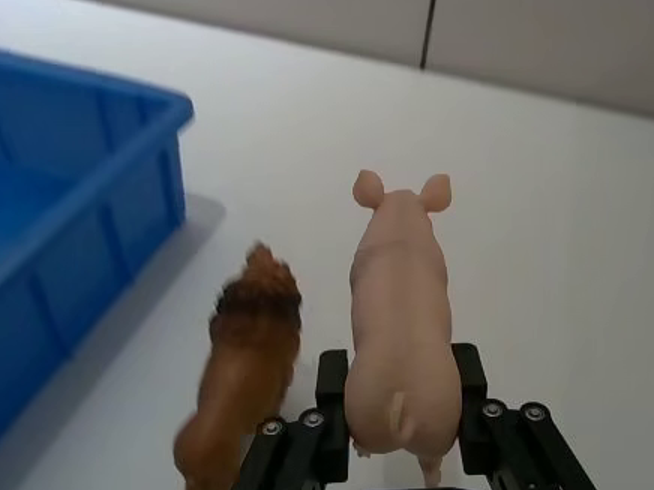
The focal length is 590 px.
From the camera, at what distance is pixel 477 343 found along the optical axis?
282 millimetres

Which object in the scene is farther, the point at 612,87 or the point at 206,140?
the point at 612,87

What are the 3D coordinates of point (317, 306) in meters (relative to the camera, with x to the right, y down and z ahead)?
(-0.004, 0.030, 0.299)

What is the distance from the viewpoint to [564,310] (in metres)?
0.300

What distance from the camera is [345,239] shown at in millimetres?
335

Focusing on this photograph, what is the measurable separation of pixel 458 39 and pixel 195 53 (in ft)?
0.718

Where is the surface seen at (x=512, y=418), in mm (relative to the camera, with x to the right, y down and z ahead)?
(46, 43, 145)

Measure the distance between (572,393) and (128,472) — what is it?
0.189 meters

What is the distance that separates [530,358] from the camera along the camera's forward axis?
27.6 centimetres

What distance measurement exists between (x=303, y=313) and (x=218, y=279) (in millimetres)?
49

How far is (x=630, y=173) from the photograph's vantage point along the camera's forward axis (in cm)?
39.1

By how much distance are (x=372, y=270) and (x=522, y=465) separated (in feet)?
0.218

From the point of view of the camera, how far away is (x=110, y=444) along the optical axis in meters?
0.240

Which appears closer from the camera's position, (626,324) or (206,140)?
(626,324)

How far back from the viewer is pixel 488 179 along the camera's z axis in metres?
0.383

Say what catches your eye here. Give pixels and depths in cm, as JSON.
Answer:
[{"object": "pale pink doll", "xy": [398, 310], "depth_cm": 16.2}]

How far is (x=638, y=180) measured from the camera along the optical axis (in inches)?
15.20
